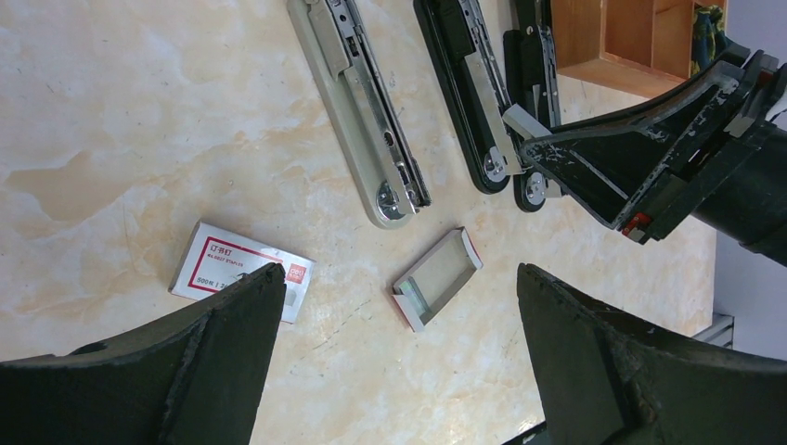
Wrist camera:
Compute the depth of the open box tray at pixel (x=436, y=276) in camera coordinates. Round it. Answer in a sentence.
The camera is 0.30 m from the open box tray at pixel (x=436, y=276).
The open box tray at pixel (x=436, y=276) — how long is it? Round it. Tell me briefly.
Estimated 0.08 m.
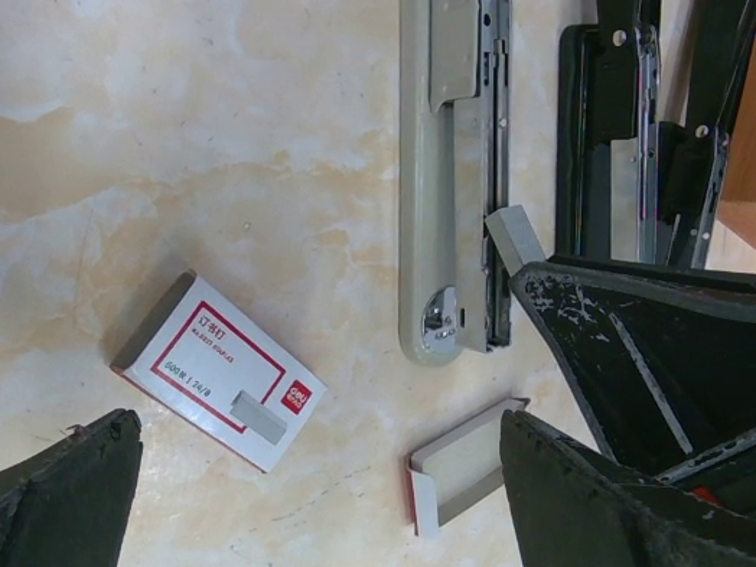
Compute the depth of the white-and-red staple box at pixel (x=217, y=385) in camera coordinates. Round it. Answer in a sentence.
The camera is 0.20 m from the white-and-red staple box at pixel (x=217, y=385).
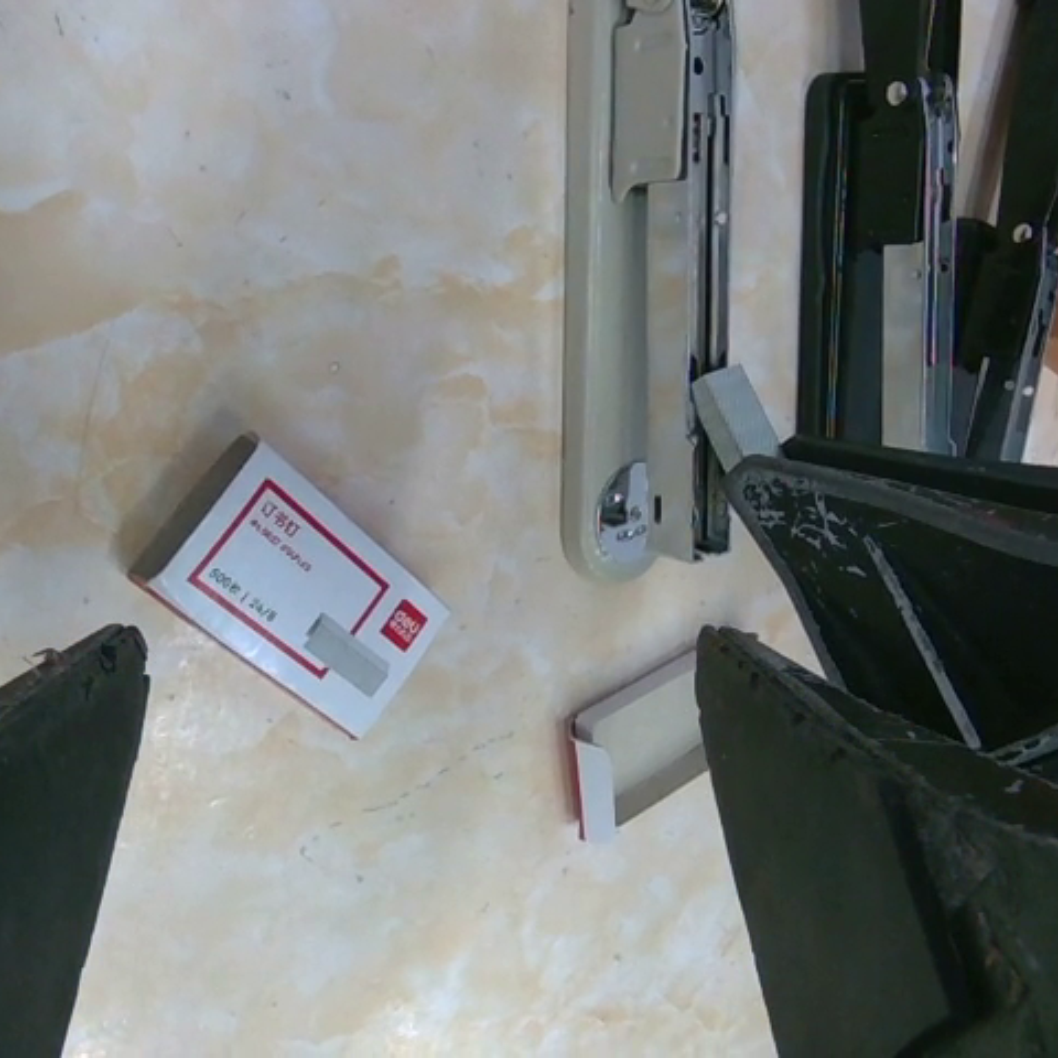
Compute the depth of the white staple box at pixel (x=289, y=585) in camera coordinates. Round it. Answer in a sentence.
The camera is 0.21 m from the white staple box at pixel (x=289, y=585).
